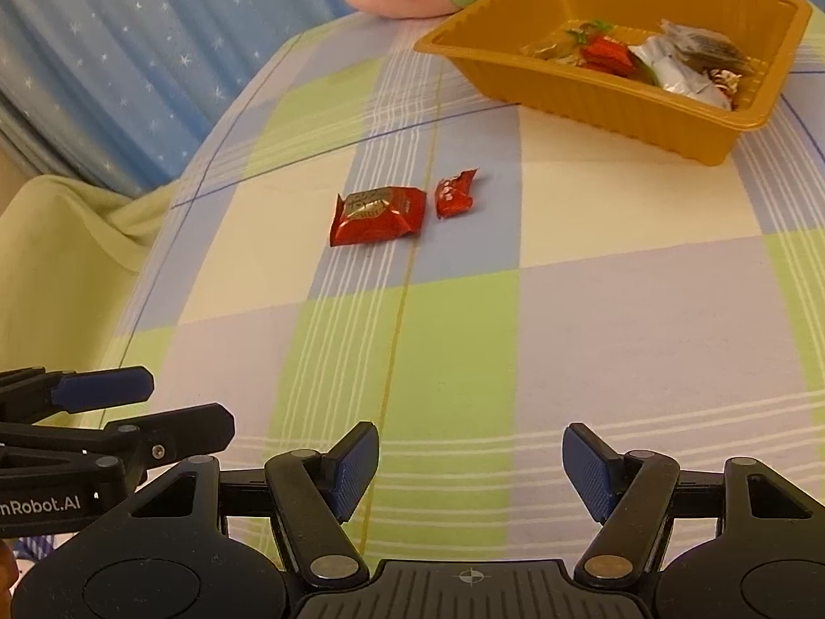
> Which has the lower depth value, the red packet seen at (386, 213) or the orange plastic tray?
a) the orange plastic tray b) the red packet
b)
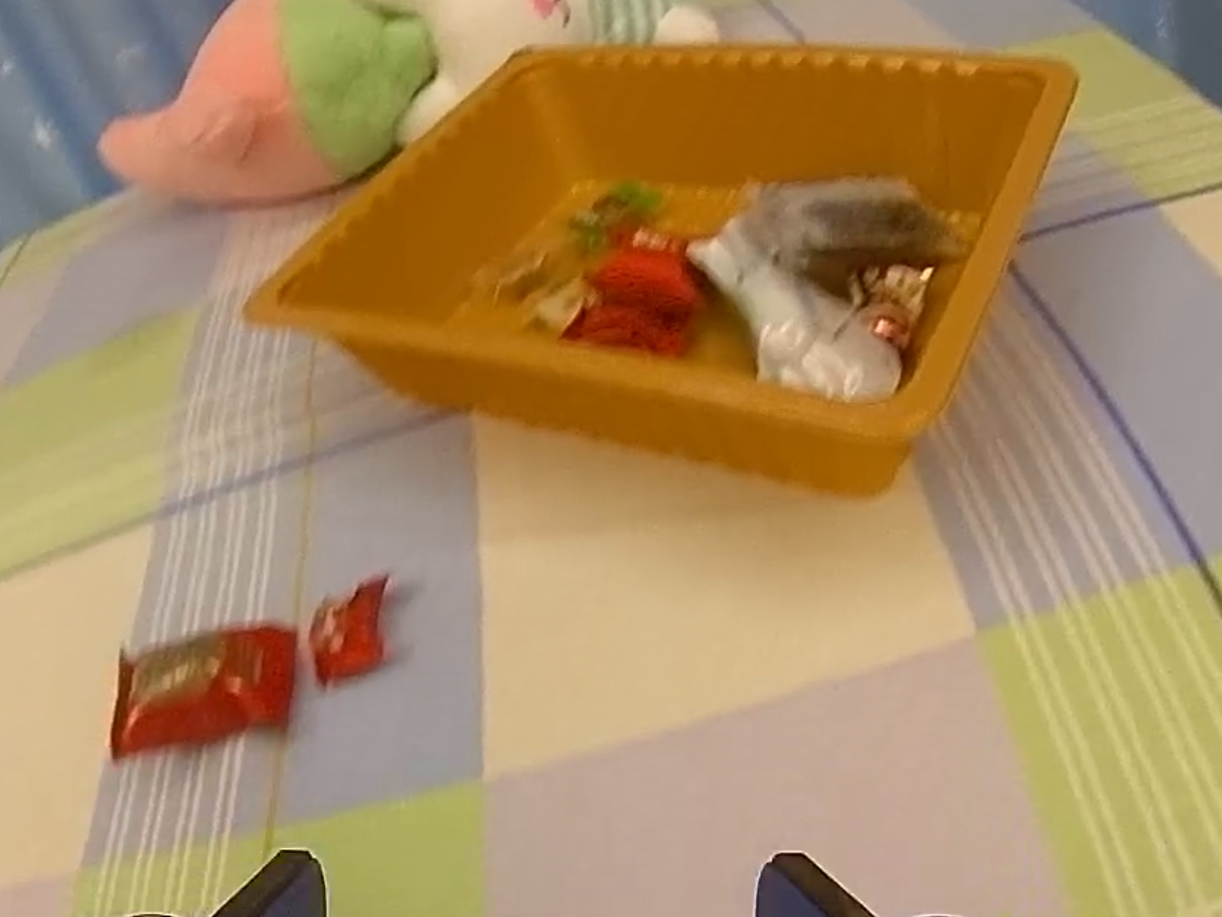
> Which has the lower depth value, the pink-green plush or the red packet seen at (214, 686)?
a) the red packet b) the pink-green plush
a)
